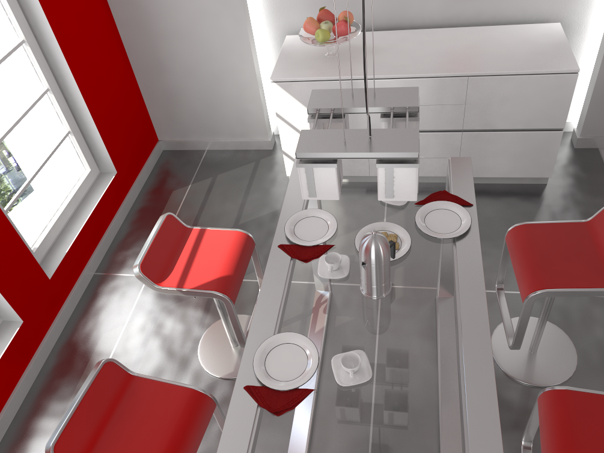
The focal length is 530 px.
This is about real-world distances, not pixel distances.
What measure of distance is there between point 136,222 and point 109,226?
0.20 meters

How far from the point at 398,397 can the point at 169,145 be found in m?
3.39

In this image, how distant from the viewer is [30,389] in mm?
2956

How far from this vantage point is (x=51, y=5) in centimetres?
309

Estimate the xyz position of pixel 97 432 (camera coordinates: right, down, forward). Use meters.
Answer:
(-0.73, 0.74, 1.91)

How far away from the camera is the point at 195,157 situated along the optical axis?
4361mm

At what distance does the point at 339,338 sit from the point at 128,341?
70.0 inches

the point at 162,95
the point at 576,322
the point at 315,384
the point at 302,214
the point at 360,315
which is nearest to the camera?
the point at 315,384

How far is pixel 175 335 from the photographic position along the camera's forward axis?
310 cm

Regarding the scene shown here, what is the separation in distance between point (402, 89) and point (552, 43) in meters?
2.29

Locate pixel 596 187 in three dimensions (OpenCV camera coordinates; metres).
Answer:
(1.96, -0.26, 3.56)

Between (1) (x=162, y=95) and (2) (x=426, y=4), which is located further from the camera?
(1) (x=162, y=95)

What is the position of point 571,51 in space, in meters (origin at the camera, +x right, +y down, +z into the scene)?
(1.59, -1.04, 3.15)

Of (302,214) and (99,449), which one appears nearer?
(99,449)

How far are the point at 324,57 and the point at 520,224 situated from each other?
1.73 metres

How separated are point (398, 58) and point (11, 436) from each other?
306 centimetres

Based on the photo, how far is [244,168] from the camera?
418cm

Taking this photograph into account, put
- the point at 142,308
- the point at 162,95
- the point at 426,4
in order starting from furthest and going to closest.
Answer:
the point at 162,95
the point at 426,4
the point at 142,308

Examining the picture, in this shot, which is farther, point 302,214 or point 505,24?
point 505,24

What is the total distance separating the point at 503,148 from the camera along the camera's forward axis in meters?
3.44

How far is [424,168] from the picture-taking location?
2355 millimetres

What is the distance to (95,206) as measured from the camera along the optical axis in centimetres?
357

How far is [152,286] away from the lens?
2383mm
